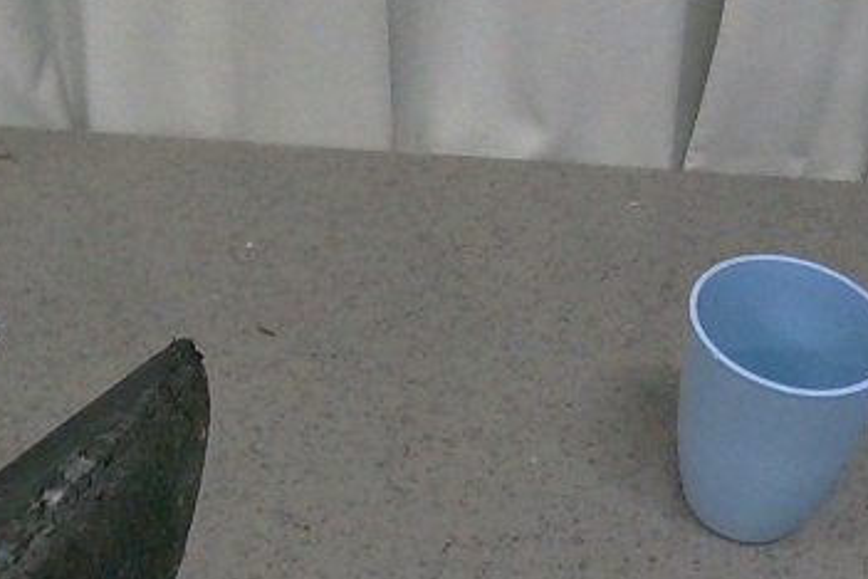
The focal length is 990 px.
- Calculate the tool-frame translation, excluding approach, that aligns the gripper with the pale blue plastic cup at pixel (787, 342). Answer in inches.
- right 4.3 in / down 7.9 in
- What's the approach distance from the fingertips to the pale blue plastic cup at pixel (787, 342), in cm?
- 26.3 cm
